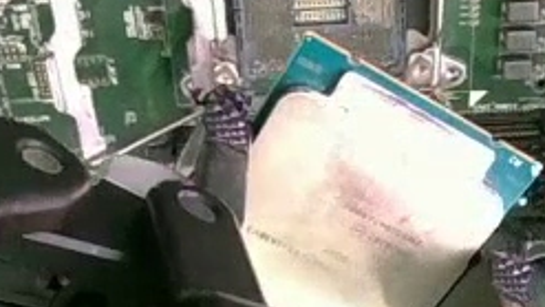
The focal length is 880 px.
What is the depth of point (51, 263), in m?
0.101
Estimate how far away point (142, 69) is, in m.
0.316
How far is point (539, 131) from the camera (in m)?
0.321
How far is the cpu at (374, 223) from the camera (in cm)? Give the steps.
Real span ≈ 4.2 cm
Edge pixels: (250, 150), (461, 274)
Span in the image = √((461 - 250)² + (274 - 150)²) = 245 px
Depth = focal length · real span / span in the image = 880 · 4.2 / 245 = 15.1 cm
